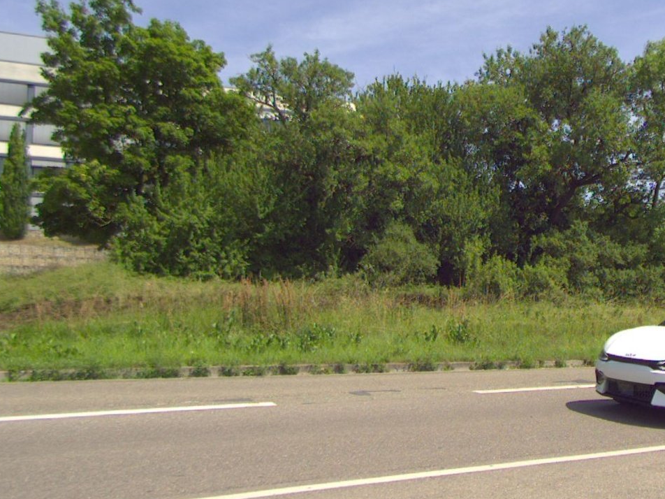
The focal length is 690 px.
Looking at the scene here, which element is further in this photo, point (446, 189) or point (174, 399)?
point (446, 189)

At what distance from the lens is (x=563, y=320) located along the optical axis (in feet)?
56.6

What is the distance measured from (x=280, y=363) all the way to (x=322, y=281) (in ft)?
39.0

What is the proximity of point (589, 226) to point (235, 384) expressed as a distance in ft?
70.5

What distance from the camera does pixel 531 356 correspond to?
1305 cm

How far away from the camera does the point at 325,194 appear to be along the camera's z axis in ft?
89.3

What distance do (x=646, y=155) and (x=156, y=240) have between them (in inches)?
751

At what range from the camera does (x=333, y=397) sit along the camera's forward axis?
898cm

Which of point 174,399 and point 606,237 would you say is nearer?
point 174,399

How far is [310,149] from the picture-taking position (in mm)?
29365

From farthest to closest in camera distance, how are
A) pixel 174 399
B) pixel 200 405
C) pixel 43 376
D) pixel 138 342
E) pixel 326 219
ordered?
pixel 326 219
pixel 138 342
pixel 43 376
pixel 174 399
pixel 200 405

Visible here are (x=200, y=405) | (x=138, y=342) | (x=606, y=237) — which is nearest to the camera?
(x=200, y=405)

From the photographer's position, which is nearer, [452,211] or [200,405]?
[200,405]

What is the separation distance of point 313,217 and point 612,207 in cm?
1353

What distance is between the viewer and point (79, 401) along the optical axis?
8873 mm

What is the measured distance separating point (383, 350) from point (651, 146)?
1853 centimetres

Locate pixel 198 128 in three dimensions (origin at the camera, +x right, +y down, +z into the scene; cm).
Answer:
(-595, -521, 3293)

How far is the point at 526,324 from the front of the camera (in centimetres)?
1659

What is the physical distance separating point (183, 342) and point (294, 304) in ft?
9.62

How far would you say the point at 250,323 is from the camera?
49.4ft

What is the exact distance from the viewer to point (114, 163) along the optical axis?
29395 millimetres

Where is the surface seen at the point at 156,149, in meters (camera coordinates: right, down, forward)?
(-7.07, -3.87, 29.99)

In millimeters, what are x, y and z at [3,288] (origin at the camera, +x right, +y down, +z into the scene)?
(-9651, 1152, 22315)
